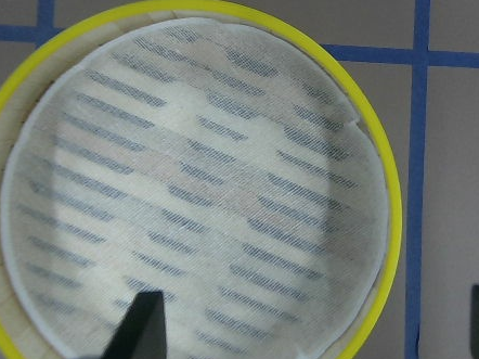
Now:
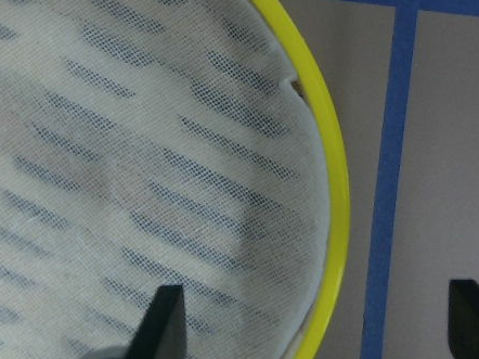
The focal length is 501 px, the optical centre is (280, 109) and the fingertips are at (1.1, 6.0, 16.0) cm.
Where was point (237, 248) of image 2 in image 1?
[322, 238]
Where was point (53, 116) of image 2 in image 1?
[194, 156]
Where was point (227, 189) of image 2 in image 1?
[312, 198]
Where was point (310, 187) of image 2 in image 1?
[370, 192]
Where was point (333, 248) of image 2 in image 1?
[393, 230]
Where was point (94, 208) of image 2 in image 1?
[225, 217]
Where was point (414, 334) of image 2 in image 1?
[442, 295]
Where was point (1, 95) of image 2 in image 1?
[158, 144]
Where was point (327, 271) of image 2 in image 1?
[391, 244]
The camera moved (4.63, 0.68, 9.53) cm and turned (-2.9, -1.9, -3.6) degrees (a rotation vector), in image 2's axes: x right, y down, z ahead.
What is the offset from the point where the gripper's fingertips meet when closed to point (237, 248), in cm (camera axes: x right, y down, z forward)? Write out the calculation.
In image 1: (322, 238)
Lens distortion: small
Without the rotation = (322, 238) rotated by (2.9, 1.9, 3.6) degrees = (331, 215)
Shift in x = 331 - 237 = 94 px
Pixels from centre = 331 - 280 = 51 px
Depth = (focal length · move right - pixels from centre · move ahead) / shift = (501 · 4.63 - 51 · 9.53) / 94 = (2319.63 - 486.03) / 94 = 1833.6 / 94 = 19.5 cm
Right of the camera = (x - centre x) · depth / focal length = (237 - 280) · 19.5 / 501 = -1.7 cm
Down from the camera = (y - centre y) · depth / focal length = (248 - 109) · 19.5 / 501 = 5.4 cm
From the fingertips = (right, down, depth) - fingertips = (-1.7, 5.4, 19.5) - (1.1, 6.0, 16.0) = (-2.8, -0.6, 3.5) cm
Between the fingers? no
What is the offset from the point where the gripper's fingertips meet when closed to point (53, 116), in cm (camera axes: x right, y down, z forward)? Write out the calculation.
In image 1: (194, 156)
Lens distortion: small
Without the rotation = (194, 156) rotated by (2.9, 1.9, 3.6) degrees = (209, 125)
Shift in x = 209 - 53 = 156 px
Pixels from centre = 209 - 280 = -71 px
Depth = (focal length · move right - pixels from centre · move ahead) / shift = (501 · 4.63 - (-71) · 9.53) / 156 = (2319.63 - (-676.63)) / 156 = 2996.26 / 156 = 19.2 cm
Right of the camera = (x - centre x) · depth / focal length = (53 - 280) · 19.2 / 501 = -8.7 cm
Down from the camera = (y - centre y) · depth / focal length = (116 - 109) · 19.2 / 501 = 0.3 cm
From the fingertips = (right, down, depth) - fingertips = (-8.7, 0.3, 19.2) - (1.1, 6.0, 16.0) = (-9.8, -5.7, 3.2) cm
Between the fingers? no
